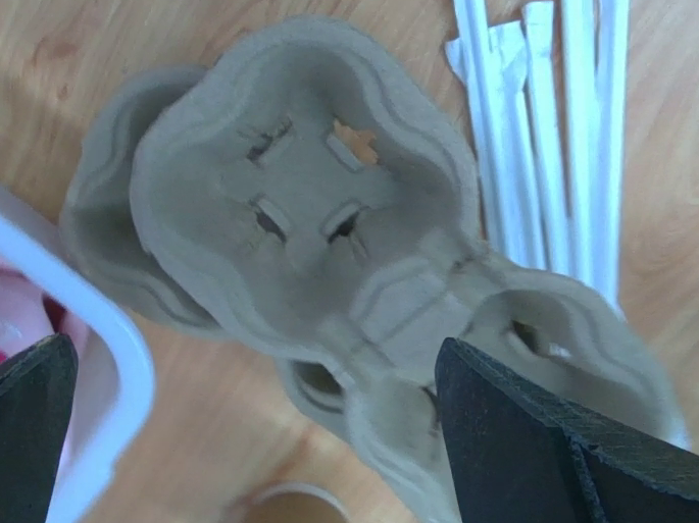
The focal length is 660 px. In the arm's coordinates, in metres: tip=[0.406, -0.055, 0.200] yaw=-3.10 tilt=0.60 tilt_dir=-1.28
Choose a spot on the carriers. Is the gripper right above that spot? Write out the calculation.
Carriers: at (318, 209)
Spot straight below the gripper: (311, 233)
Error right in the picture ~ 0.002 m
Error up in the picture ~ 0.010 m
Picture right, in the arm's axes = (cos(yaw), sin(yaw)) = (cos(-3.10), sin(-3.10)) = (-0.999, -0.042)
Picture up, in the arm's axes = (-sin(yaw), cos(yaw)) = (0.042, -0.999)
Move = error right * picture right + error up * picture up = 0.002 * (-0.999, -0.042) + 0.010 * (0.042, -0.999) = (-0.002, -0.010) m
New position = tip + move = (0.406, -0.055) + (-0.002, -0.010) = (0.404, -0.065) m
Distance to move = sqrt((-0.002)**2 + (-0.010)**2) = 0.010 m
Lined up (within 0.02 m)? 0.010 < 0.02, so yes
